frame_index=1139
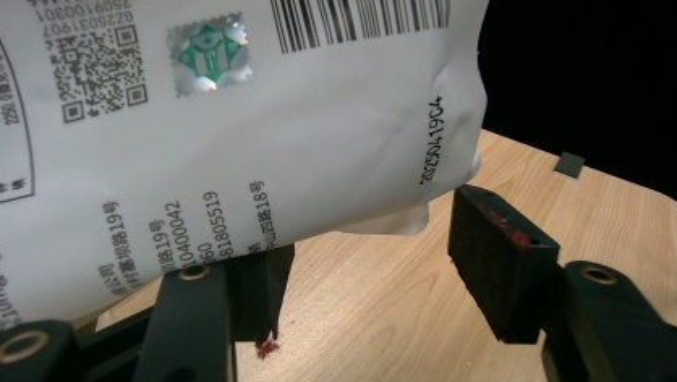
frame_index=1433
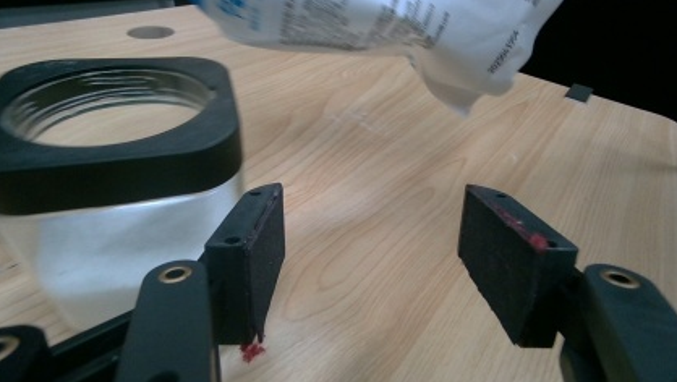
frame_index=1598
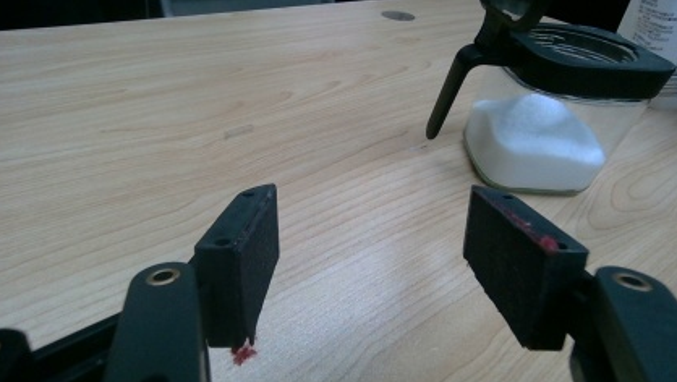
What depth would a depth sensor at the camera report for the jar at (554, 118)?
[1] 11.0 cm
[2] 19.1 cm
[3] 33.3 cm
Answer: 2
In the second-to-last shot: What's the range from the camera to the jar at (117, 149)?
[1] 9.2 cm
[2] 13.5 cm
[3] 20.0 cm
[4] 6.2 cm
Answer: 1
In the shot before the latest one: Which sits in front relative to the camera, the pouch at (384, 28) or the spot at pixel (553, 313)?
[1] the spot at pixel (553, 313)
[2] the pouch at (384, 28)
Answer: 1
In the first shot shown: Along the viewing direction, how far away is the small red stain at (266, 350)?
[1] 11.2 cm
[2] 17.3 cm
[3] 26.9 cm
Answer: 2
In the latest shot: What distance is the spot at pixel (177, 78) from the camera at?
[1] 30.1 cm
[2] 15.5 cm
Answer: 1
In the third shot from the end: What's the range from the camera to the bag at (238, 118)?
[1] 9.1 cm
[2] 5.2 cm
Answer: 2
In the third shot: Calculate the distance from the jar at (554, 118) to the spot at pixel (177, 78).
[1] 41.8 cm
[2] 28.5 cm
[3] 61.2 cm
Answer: 2
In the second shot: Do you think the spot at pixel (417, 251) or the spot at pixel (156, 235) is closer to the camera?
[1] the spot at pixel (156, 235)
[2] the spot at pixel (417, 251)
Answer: 1
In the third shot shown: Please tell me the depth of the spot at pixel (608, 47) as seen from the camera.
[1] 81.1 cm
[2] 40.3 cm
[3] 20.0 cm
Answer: 3
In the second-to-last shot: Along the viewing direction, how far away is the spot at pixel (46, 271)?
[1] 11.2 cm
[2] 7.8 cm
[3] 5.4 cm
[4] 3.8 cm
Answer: 1
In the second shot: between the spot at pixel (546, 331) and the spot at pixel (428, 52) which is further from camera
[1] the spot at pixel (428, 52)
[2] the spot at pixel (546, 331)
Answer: 1
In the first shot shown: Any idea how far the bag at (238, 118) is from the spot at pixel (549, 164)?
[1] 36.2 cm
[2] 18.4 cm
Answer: 1
